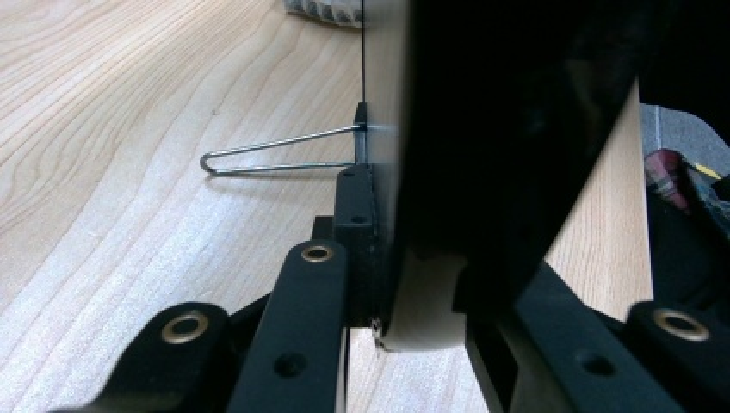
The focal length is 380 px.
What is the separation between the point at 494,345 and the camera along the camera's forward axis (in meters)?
0.07

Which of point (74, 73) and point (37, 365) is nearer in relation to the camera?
point (37, 365)

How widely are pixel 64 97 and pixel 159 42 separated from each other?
0.06m

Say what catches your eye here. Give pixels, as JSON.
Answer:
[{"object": "wire clip", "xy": [276, 152]}]

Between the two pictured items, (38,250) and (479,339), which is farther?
(38,250)

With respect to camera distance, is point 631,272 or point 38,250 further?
point 631,272

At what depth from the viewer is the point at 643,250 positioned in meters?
0.19

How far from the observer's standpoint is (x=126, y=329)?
0.13m

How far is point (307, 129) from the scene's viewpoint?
195 mm

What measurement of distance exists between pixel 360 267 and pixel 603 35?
0.06m

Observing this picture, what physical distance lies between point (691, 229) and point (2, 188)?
1.495ft

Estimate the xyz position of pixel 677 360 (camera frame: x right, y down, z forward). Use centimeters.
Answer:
(4.5, 2.2, 5.4)

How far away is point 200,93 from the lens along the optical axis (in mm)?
195

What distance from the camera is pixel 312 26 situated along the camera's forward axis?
9.67 inches

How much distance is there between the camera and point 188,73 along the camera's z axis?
0.663 feet

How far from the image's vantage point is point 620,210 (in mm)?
205

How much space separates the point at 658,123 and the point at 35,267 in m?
1.58

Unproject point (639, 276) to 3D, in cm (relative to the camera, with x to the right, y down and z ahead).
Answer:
(13.6, 3.4, 18.3)
